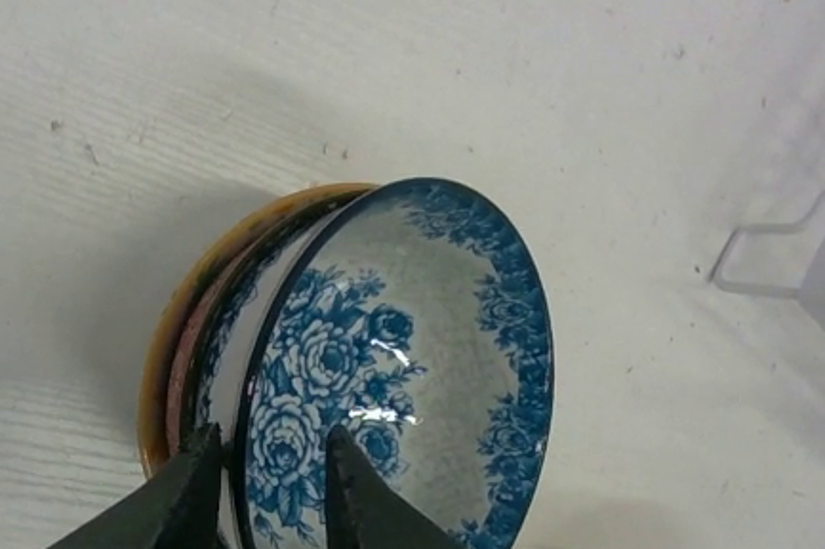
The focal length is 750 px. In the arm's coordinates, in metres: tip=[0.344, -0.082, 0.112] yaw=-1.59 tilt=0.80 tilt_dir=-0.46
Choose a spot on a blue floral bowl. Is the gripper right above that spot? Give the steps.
Blue floral bowl: pixel (391, 319)
Going straight down, the gripper lands at: (250, 465)
Error right in the picture ≈ 0.060 m
Error up in the picture ≈ 0.026 m
Picture right, in the arm's axes = (cos(yaw), sin(yaw)) = (cos(-1.59), sin(-1.59)) = (-0.019, -1.000)
Picture up, in the arm's axes = (-sin(yaw), cos(yaw)) = (1.000, -0.019)
Move = error right × picture right + error up × picture up = 0.060 × (-0.019, -1.000) + 0.026 × (1.000, -0.019) = (0.025, -0.060) m
Goal = tip + move = (0.344, -0.082) + (0.025, -0.060) = (0.369, -0.142) m
Distance to move = √(0.025² + (-0.060)²) = 0.065 m
Lined up (within 0.02 m)? 0.065 ≥ 0.02, so no
